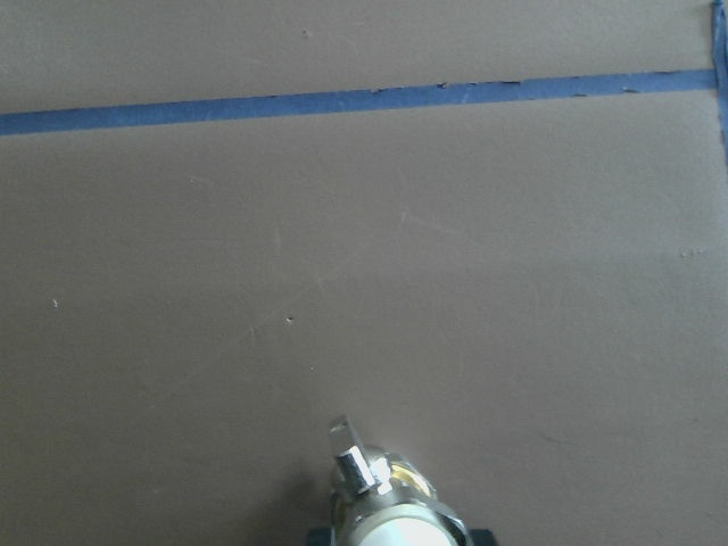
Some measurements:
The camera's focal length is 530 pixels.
The distance between the lens and point [105, 220] is 23.5 cm.
The z-distance from the camera to point [197, 208] is 23.7 cm.
In camera coordinates, point [678, 461] has a depth of 23.8 cm.
